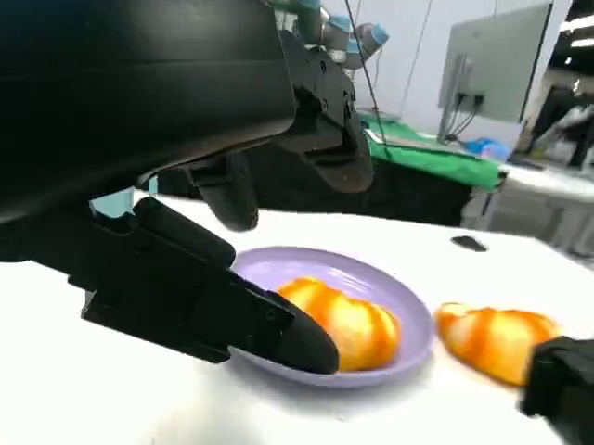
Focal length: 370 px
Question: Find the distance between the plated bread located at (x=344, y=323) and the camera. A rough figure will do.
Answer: 10 inches

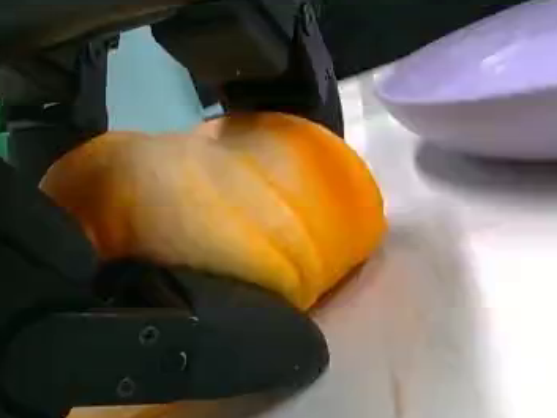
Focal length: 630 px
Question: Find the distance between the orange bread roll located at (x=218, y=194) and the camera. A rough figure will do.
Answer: 5 inches

